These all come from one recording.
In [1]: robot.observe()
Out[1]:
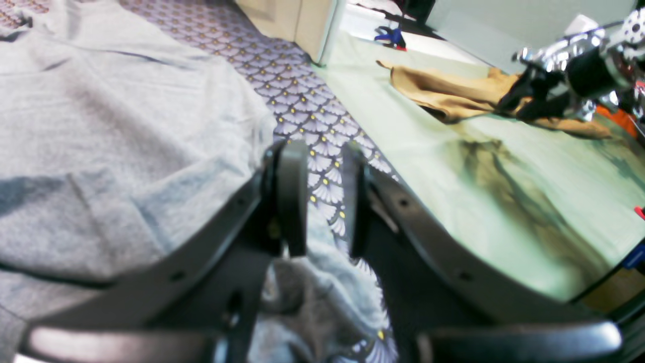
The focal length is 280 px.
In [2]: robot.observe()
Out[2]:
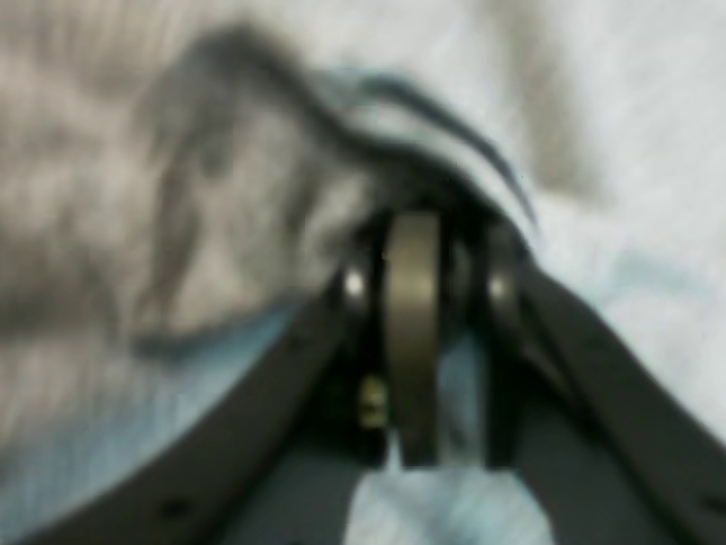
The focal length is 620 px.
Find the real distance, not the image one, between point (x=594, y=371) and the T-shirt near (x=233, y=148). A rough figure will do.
9 cm
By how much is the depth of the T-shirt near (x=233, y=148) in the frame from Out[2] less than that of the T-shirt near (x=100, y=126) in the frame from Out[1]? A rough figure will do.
10 cm
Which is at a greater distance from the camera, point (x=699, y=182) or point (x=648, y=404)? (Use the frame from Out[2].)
point (x=699, y=182)
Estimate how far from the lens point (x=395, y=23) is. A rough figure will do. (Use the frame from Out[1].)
87 cm
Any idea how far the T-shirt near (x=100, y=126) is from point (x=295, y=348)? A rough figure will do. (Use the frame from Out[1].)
24 cm
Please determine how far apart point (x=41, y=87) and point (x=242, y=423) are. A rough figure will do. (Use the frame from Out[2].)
11 cm
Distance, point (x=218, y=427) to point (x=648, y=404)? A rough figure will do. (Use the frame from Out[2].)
5 cm
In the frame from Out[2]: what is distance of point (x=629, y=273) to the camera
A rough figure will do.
17 cm
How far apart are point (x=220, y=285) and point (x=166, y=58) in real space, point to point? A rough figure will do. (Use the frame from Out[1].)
38 cm
